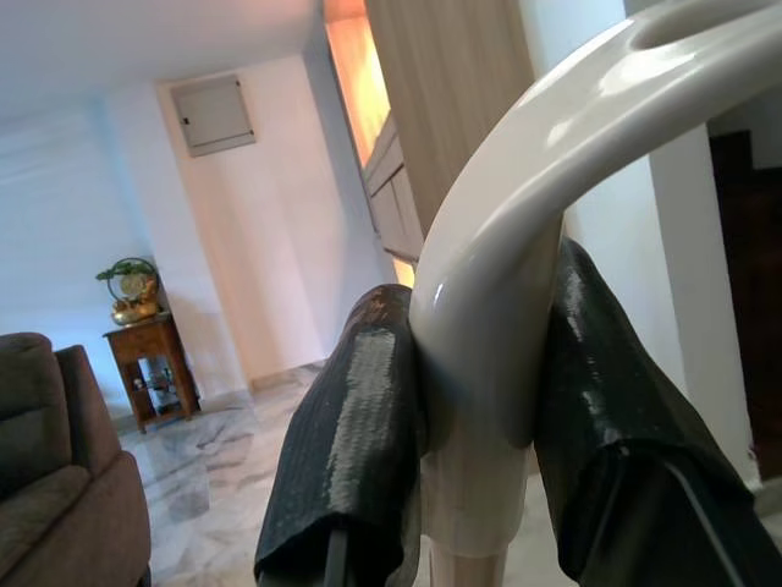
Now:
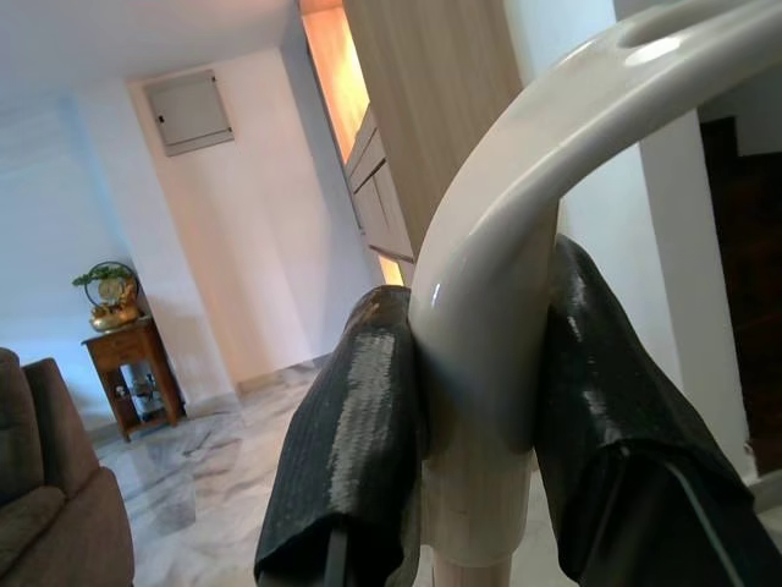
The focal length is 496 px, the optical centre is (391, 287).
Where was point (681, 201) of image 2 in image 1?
[688, 210]
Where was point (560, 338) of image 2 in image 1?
on the gripper
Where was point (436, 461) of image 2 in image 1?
on the gripper
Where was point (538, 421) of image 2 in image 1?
on the gripper
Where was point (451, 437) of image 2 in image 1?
on the gripper
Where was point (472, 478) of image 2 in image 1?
on the gripper
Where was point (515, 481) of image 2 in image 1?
on the gripper
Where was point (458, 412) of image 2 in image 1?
on the gripper
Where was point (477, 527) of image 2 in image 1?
on the gripper
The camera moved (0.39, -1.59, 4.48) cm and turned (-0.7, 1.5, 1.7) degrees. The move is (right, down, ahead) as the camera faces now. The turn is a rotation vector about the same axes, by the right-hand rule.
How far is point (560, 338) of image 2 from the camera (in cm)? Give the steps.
Same point in image 1: it moves with the camera, so can't triangulate
Depth by eye ≈ 6.7 cm
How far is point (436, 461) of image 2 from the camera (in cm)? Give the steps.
Same point in image 1: it moves with the camera, so can't triangulate
Depth by eye ≈ 8.5 cm
